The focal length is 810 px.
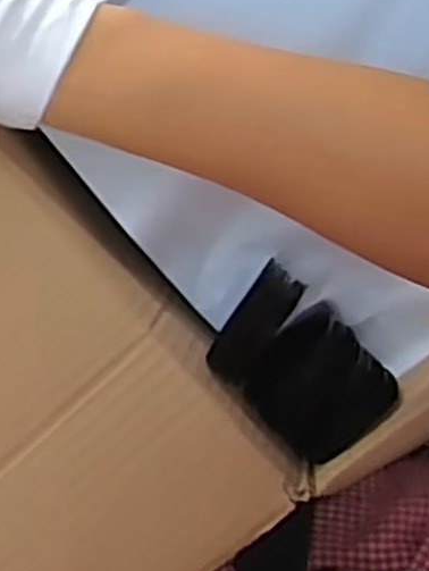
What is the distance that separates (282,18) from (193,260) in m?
0.129

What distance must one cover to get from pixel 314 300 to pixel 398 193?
13.6cm

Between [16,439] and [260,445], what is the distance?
113mm

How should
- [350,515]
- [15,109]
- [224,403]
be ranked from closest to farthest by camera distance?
[15,109] < [224,403] < [350,515]

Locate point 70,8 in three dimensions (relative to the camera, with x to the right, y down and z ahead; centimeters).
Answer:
(-4.9, -9.5, 27.0)

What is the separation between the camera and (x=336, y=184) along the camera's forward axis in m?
0.290

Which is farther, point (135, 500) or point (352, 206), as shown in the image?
point (135, 500)

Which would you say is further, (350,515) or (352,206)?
(350,515)

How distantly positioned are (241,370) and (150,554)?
94 mm

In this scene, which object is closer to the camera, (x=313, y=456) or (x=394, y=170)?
(x=394, y=170)

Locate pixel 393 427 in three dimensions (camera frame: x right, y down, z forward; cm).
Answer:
(7.8, 6.1, 37.5)

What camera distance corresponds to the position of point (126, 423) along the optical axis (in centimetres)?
37.7

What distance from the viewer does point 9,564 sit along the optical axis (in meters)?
0.393

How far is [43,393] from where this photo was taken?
0.378 meters

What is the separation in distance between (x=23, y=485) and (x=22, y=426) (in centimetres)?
2.8

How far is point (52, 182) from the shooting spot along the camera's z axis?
382 millimetres

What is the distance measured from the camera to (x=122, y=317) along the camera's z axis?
36.8cm

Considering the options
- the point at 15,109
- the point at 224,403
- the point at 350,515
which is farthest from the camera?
the point at 350,515

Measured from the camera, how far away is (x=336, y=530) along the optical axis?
42.2 cm

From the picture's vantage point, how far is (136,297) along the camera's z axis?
1.254ft

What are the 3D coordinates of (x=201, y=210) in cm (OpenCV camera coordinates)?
(-0.6, -3.7, 40.0)

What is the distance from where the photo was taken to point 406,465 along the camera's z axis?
0.469 metres

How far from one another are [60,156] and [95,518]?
0.171 m
